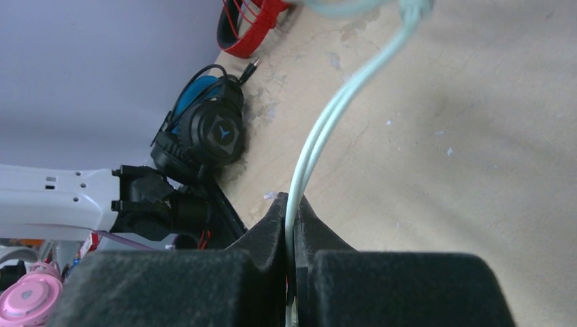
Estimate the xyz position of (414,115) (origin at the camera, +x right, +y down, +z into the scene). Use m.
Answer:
(0.124, -0.055, 0.305)

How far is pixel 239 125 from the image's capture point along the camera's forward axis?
0.451m

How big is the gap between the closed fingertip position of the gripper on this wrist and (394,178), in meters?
0.186

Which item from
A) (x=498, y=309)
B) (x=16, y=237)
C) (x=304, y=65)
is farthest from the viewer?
(x=304, y=65)

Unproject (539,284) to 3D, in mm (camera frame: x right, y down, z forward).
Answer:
(180, 85, 214)

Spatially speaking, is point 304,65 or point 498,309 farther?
point 304,65

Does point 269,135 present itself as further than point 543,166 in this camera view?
Yes

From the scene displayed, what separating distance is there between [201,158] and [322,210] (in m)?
0.189

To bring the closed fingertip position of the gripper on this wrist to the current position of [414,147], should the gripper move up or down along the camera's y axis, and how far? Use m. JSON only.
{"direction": "up", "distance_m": 0.036}

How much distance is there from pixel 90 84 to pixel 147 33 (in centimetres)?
14.3

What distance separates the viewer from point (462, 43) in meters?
0.289

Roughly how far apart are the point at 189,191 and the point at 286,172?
20.4 cm

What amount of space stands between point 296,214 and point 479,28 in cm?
29.0

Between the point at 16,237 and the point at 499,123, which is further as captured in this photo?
the point at 16,237

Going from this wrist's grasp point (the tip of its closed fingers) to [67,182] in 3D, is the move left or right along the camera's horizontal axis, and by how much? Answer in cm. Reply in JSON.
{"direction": "left", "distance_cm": 25.0}

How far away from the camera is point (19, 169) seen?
0.305 m

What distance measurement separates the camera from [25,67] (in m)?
0.481

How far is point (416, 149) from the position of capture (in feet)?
0.968

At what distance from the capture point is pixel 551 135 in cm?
22.9

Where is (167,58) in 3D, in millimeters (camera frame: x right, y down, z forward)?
(-256, -221, 592)

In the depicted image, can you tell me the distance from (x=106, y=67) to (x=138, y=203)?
0.336 meters

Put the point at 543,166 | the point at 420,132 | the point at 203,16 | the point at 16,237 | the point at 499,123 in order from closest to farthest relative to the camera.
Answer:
the point at 543,166
the point at 499,123
the point at 420,132
the point at 16,237
the point at 203,16

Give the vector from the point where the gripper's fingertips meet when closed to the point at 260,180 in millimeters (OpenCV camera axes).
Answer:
(-47, 2, 281)

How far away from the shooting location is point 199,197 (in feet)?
1.518

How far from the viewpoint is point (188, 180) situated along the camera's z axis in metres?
0.451

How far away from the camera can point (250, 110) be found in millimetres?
483

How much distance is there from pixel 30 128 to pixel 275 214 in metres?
0.639
